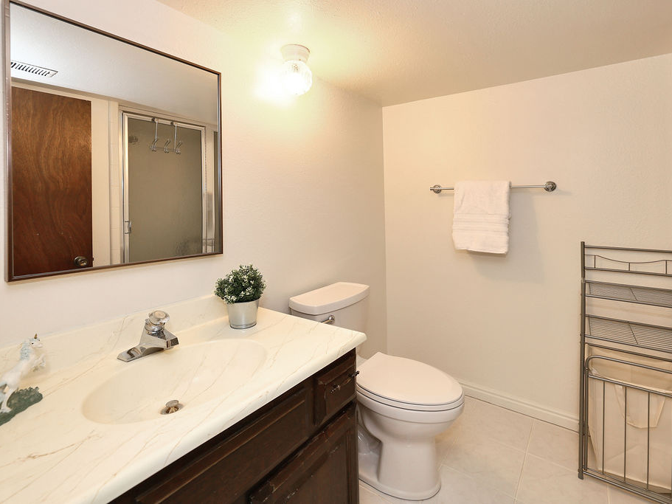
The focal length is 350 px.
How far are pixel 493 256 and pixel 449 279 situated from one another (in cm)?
32

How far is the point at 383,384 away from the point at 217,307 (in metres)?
0.79

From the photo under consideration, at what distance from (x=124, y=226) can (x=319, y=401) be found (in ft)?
2.74

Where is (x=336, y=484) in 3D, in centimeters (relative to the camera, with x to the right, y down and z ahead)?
(0, 77, 115)

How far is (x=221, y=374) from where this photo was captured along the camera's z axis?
1.12 metres

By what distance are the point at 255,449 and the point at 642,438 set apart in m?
1.70

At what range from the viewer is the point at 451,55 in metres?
1.63

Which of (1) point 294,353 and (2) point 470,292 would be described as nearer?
(1) point 294,353

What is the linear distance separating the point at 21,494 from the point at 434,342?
220cm

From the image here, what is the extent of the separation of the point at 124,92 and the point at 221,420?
105cm

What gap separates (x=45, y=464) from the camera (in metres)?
0.64

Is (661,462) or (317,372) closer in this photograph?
(317,372)

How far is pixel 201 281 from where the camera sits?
4.53ft

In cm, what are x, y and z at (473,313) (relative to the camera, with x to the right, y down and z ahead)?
(89, 40, 223)

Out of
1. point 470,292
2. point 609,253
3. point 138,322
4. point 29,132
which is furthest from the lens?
point 470,292

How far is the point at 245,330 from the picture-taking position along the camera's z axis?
4.23 feet

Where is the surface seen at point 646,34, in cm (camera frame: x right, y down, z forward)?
(130, -91, 141)

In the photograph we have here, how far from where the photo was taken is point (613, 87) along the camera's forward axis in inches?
67.5

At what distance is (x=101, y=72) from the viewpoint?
1089 millimetres

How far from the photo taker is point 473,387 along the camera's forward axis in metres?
2.28

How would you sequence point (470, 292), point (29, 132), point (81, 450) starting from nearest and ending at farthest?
point (81, 450) < point (29, 132) < point (470, 292)

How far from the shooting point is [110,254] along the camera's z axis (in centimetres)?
112
